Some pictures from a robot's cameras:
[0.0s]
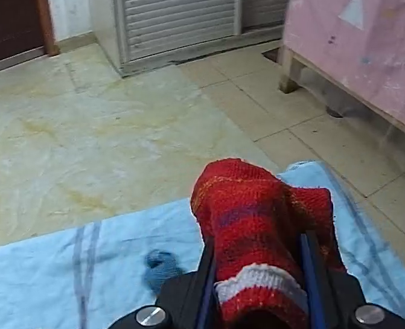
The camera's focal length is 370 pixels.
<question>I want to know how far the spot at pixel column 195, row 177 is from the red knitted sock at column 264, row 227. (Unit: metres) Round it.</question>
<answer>1.3</answer>
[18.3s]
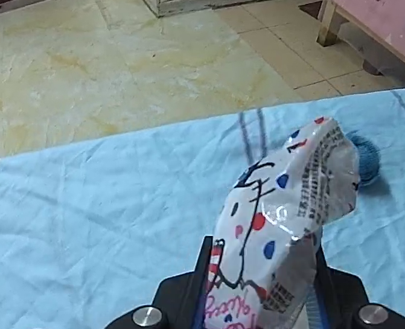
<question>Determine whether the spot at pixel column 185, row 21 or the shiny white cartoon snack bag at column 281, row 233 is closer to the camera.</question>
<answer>shiny white cartoon snack bag at column 281, row 233</answer>
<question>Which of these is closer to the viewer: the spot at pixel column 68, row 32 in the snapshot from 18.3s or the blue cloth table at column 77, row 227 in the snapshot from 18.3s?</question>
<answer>blue cloth table at column 77, row 227 in the snapshot from 18.3s</answer>
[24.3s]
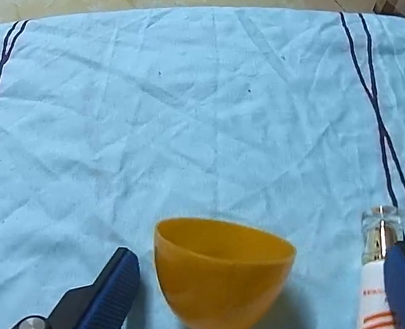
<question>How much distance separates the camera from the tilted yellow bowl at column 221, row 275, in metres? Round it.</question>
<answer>0.1</answer>
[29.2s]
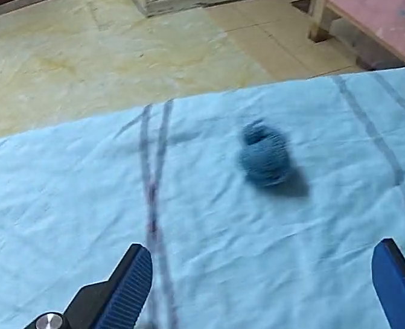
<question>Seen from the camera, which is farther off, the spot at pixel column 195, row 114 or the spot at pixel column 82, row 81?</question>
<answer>spot at pixel column 82, row 81</answer>
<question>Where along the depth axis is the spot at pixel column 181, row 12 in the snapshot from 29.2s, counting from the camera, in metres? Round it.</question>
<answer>1.9</answer>
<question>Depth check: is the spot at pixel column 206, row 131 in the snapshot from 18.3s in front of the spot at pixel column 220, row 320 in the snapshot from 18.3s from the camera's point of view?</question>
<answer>No.</answer>
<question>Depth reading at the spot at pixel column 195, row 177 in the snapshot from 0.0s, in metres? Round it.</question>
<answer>1.4</answer>
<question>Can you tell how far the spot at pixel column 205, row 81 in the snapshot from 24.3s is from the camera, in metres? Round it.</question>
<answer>0.2</answer>
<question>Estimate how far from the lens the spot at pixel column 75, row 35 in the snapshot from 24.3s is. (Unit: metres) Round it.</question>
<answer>0.2</answer>
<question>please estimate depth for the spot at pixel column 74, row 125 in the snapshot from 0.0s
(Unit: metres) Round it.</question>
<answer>1.7</answer>
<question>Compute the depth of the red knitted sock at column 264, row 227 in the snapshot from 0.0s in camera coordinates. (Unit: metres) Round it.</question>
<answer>0.1</answer>
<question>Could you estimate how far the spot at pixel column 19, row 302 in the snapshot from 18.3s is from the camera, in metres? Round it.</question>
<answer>0.2</answer>
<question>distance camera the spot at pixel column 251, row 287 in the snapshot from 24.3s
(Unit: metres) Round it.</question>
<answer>0.1</answer>
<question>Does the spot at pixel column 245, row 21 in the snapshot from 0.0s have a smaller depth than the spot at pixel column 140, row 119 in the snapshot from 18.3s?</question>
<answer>No.</answer>
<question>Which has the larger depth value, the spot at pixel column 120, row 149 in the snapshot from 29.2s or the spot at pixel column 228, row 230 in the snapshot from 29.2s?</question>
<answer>spot at pixel column 120, row 149 in the snapshot from 29.2s</answer>
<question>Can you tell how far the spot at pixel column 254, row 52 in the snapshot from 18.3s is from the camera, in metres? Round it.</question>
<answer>1.7</answer>
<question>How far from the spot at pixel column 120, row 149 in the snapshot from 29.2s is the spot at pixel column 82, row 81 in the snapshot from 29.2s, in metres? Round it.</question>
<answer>1.4</answer>
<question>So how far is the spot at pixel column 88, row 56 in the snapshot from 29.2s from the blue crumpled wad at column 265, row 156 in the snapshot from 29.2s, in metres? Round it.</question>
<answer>1.6</answer>
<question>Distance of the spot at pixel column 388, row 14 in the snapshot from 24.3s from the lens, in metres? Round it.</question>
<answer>1.6</answer>
